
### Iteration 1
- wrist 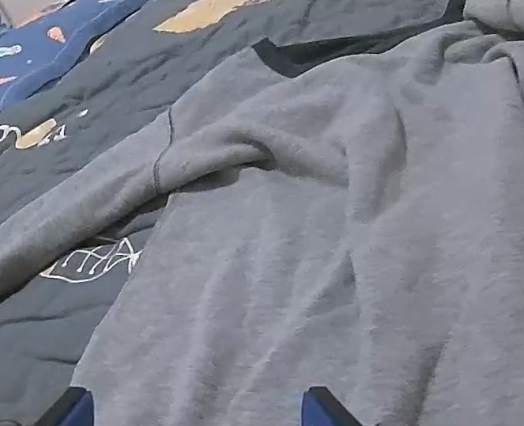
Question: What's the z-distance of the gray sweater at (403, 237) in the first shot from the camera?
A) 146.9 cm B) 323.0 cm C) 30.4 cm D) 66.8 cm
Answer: C

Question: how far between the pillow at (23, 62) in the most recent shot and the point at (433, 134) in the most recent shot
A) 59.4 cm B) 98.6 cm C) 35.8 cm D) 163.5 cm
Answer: B


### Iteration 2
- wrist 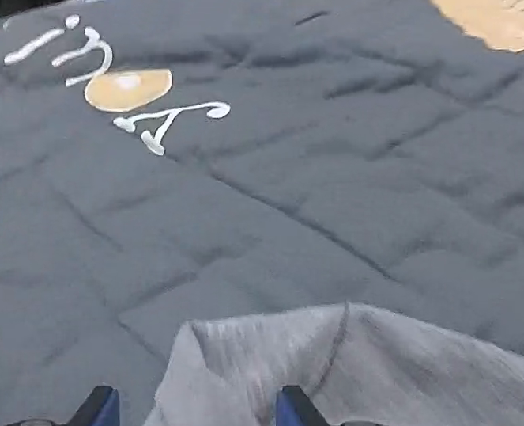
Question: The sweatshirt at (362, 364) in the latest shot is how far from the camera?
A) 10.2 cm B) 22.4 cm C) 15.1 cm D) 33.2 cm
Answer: B

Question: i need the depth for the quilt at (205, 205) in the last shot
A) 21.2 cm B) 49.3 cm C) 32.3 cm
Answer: C

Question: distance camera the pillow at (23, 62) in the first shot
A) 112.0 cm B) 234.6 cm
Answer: A

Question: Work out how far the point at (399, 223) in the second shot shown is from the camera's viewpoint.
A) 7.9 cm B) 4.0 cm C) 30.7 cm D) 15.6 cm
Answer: C

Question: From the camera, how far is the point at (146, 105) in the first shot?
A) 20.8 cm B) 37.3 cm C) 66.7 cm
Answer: C

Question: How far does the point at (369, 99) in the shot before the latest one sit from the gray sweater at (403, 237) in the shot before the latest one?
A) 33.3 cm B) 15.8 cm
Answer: B

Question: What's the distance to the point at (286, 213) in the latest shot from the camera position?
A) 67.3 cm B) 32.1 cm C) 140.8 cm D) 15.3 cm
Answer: B

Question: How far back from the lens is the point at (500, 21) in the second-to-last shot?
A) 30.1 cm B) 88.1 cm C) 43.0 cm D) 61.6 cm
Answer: C

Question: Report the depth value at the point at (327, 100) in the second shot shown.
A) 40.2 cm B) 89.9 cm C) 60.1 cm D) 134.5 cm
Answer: A

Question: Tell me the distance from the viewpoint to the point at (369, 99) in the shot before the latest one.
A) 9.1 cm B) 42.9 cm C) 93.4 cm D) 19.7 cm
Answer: B

